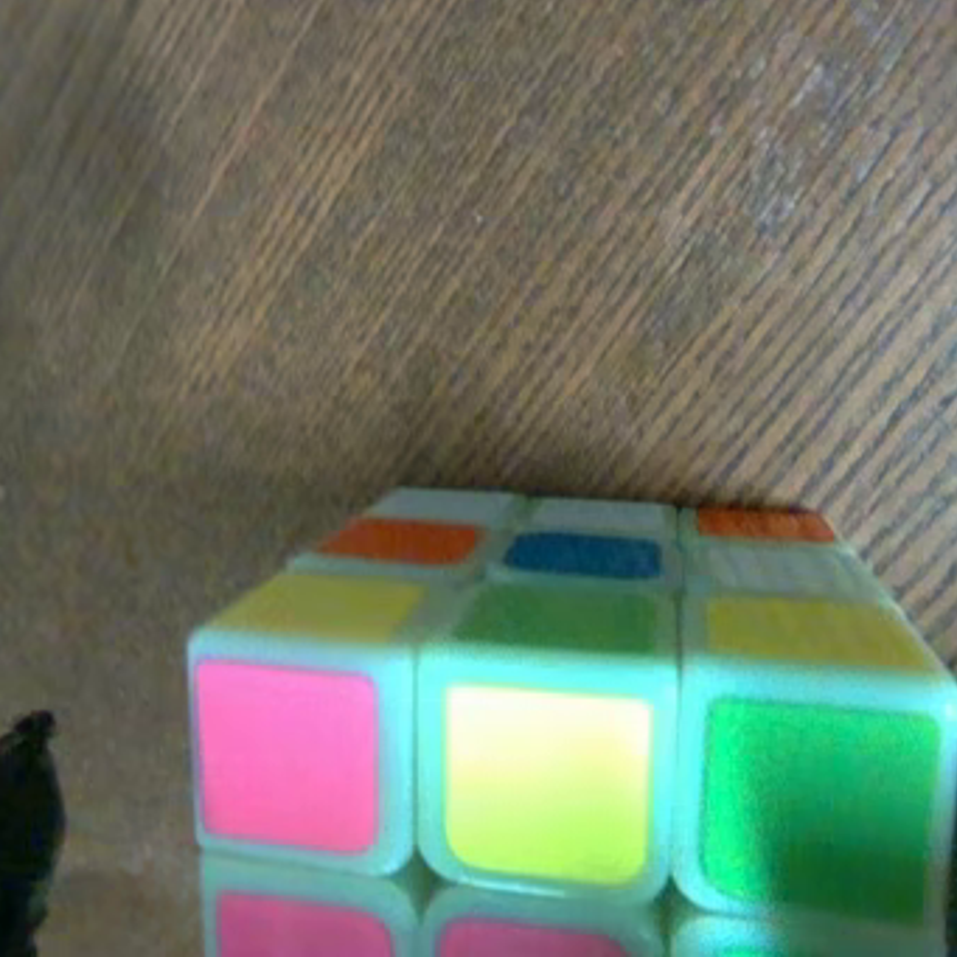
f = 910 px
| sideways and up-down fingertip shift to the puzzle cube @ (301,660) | Left 0 inches / up 1 inch |
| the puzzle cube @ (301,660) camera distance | 3 inches |
